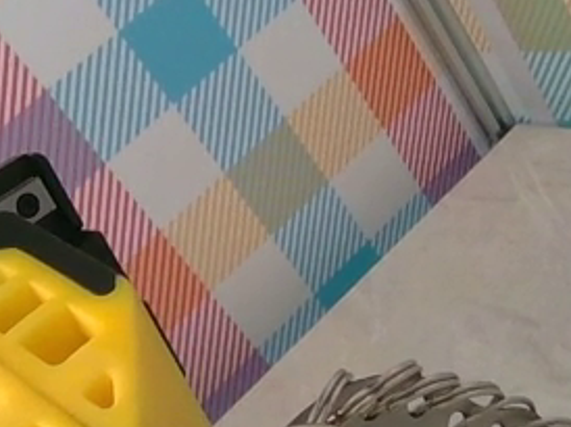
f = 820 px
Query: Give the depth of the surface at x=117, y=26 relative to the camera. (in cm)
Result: 75.2 centimeters
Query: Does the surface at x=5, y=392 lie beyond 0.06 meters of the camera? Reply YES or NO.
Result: YES
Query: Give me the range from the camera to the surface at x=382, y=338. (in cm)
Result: 74.9 centimeters
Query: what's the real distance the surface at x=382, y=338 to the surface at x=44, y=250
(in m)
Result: 0.628 meters
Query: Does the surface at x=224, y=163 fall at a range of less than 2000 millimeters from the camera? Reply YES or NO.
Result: YES
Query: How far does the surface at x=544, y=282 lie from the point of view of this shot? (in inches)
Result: 27.2 inches
